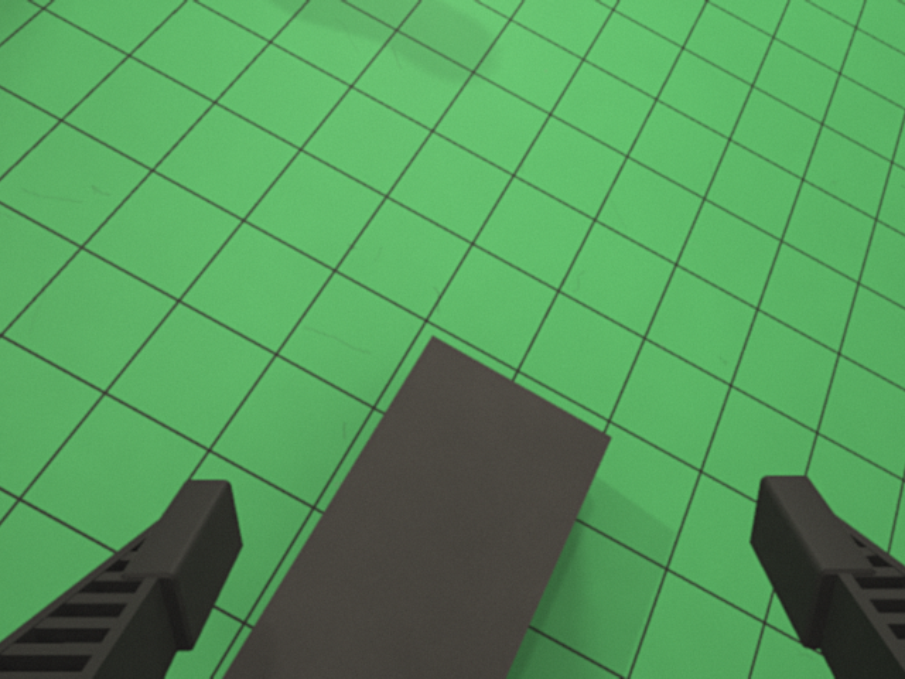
Prompt: Is the target, the block at pixel (433, 535), left or right of where the fingers are?
Response: To bring the tool in line with the block at pixel (433, 535), nudge it left.

Prompt: Is the spot at (668, 425) right of the gripper or left of it?
Response: The lateral correction needed for the spot at (668, 425) is to the right.

Prompt: which way to nudge the arm for the spot at (846, 351), left or right
Response: Measured against the claw, the spot at (846, 351) lies right.

Prompt: Gripper needs to face the spot at (91, 13). What's the shift across and up/down?
Response: The gripper is lined up with the spot at (91, 13) once it moves 0.138 metres to the left and 0.081 metres up.

Prompt: vertical distance from gripper axis to the block at pixel (433, 535) (tool frame)?
Response: Viewed through the wrist-mounted camera, the block at pixel (433, 535) is displaced vertically from the gripper's boresight by 0.036 metres down.

